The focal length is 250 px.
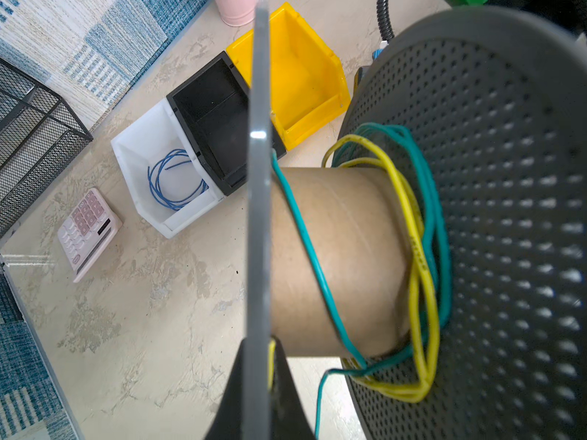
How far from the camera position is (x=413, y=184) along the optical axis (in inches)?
4.06

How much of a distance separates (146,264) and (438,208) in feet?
1.532

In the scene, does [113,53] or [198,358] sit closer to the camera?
[198,358]

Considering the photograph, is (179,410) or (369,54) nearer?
(179,410)

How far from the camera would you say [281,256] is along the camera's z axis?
89mm

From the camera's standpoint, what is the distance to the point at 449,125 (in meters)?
0.087

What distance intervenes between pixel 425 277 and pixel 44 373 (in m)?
0.733

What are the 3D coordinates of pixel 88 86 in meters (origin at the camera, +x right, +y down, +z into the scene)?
(-0.426, -0.260, 0.454)

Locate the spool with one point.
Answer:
(337, 248)

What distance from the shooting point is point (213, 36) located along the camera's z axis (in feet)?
1.592

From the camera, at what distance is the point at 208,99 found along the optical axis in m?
0.432

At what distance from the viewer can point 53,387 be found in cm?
45.9

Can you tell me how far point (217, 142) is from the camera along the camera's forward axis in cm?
44.1

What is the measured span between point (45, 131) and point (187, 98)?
0.973 ft

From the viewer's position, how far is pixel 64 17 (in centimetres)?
36.7

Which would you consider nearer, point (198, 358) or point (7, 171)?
point (198, 358)

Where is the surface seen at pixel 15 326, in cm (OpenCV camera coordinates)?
(-60.9, 22.0, 47.1)

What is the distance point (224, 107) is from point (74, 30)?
29.2 cm
